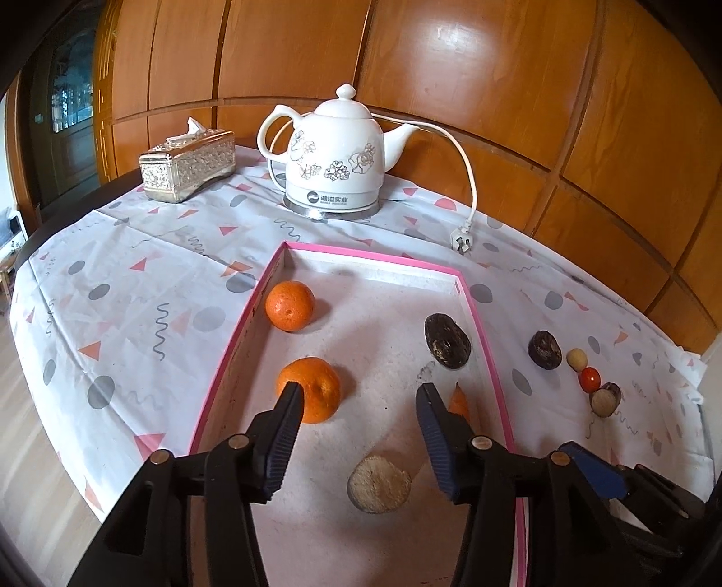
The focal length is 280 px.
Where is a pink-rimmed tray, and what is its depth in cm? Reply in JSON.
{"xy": [374, 302], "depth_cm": 26.0}
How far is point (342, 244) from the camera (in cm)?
31.5
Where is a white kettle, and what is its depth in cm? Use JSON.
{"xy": [339, 156], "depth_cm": 31.4}
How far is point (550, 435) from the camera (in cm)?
18.4
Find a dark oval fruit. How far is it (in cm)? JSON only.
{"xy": [447, 341], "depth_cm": 19.9}
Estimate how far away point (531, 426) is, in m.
0.189
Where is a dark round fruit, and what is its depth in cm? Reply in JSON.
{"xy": [545, 351], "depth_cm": 23.5}
